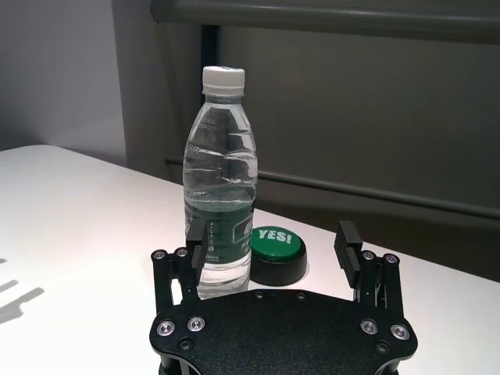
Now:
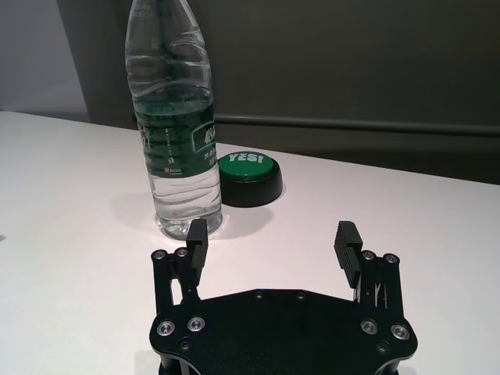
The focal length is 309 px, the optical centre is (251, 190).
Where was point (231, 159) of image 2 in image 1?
[261, 236]
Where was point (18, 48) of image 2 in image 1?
[74, 93]
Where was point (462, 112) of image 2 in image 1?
[490, 193]
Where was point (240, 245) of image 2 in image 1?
hidden
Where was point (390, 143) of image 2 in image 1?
[413, 212]
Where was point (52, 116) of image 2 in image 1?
[92, 154]
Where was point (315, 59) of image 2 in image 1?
[345, 125]
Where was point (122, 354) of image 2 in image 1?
out of view
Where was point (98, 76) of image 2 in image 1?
[140, 123]
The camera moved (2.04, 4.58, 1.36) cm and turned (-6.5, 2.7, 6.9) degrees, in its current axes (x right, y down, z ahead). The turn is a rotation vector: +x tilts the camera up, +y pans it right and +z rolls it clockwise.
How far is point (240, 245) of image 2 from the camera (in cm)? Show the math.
In image 1: hidden, so can't triangulate
Depth by eye ≈ 28.7 cm
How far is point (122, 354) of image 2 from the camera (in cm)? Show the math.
In image 1: out of view, so can't triangulate
Depth by eye ≈ 19.7 cm
